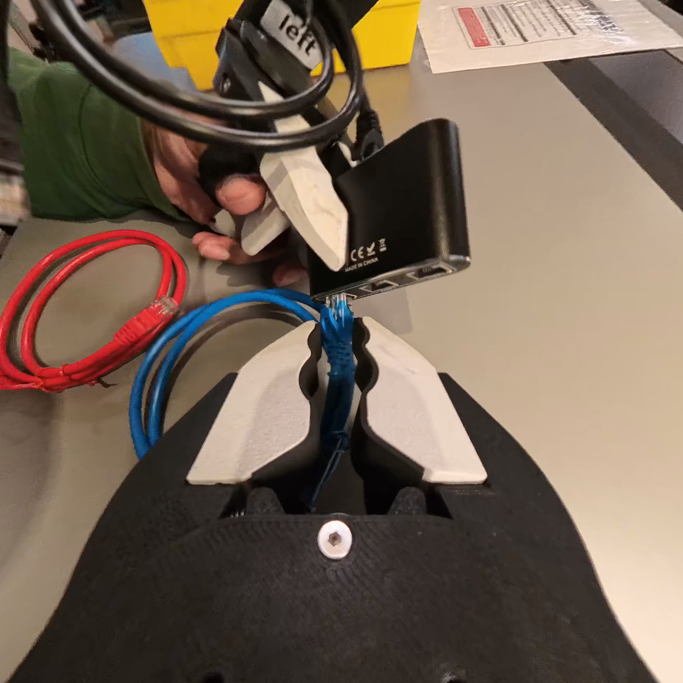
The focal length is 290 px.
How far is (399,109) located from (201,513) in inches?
15.51

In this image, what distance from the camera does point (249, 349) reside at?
198 mm

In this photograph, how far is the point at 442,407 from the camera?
81 mm

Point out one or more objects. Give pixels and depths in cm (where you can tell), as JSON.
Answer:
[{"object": "switch", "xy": [402, 207], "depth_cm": 10.8}, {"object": "table", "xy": [554, 332], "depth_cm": 18.6}, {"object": "blue plug", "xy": [338, 318], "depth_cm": 13.4}, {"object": "red cord", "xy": [92, 306]}, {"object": "blue cord", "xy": [155, 369]}]

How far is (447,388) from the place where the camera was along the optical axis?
0.288 ft

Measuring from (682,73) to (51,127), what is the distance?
0.596 meters

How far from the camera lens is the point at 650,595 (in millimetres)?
127

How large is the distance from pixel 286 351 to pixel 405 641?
0.263 feet

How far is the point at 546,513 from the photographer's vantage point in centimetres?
5.7

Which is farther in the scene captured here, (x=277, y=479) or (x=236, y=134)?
(x=236, y=134)

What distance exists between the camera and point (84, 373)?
18.4cm

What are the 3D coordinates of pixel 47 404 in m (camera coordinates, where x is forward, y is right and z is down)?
(0.190, -0.195, 0.042)

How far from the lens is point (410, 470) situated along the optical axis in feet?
0.214

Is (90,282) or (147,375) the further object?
(90,282)

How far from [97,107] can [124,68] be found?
197 millimetres

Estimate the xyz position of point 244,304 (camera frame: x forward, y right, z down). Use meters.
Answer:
(0.218, -0.074, -0.028)

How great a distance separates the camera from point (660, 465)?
0.489ft

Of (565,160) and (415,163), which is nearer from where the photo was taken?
(415,163)
